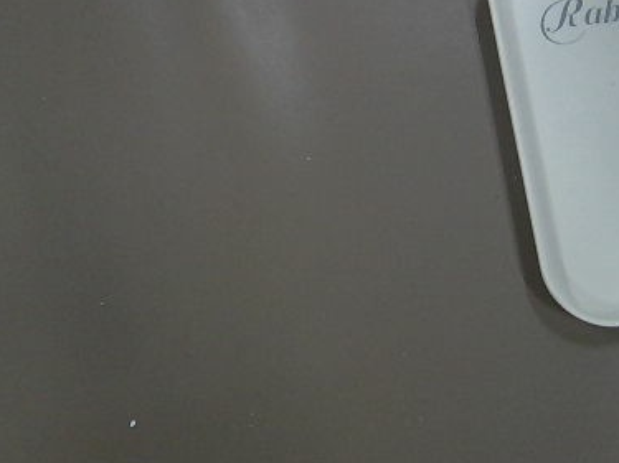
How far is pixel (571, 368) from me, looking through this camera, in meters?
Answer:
0.374
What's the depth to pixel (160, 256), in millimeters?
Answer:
394
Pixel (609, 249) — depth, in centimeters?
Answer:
38.5
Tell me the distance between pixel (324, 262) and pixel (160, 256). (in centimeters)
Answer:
8.1
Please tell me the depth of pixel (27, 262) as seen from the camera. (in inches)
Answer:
15.6
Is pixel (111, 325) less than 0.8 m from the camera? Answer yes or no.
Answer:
Yes
